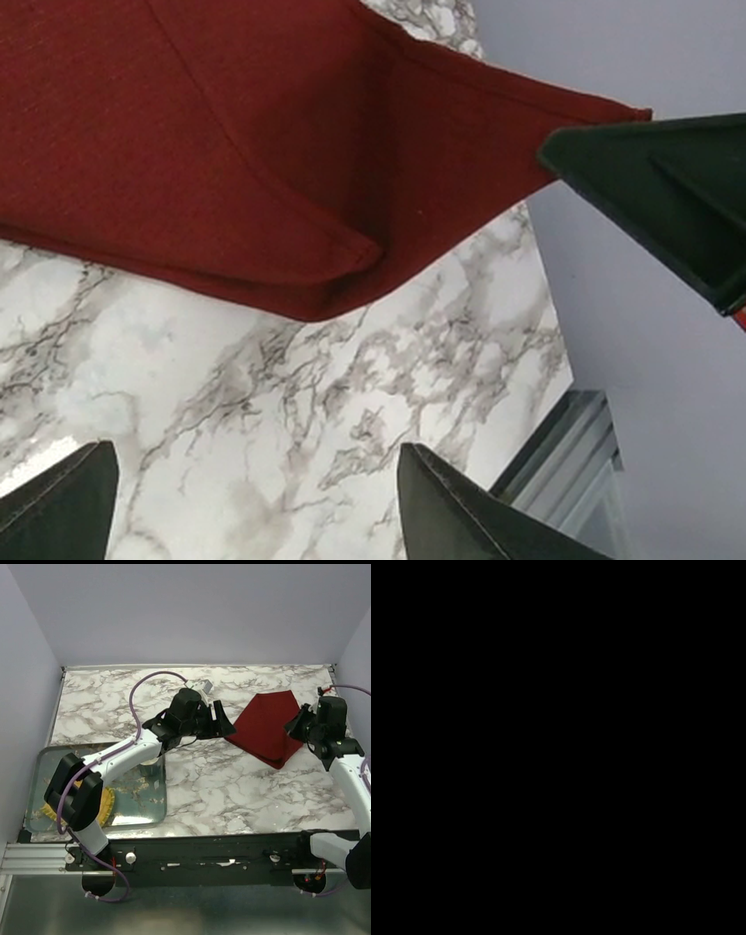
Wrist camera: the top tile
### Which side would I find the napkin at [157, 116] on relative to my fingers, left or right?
Left.

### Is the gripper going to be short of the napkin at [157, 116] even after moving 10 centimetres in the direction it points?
Yes.

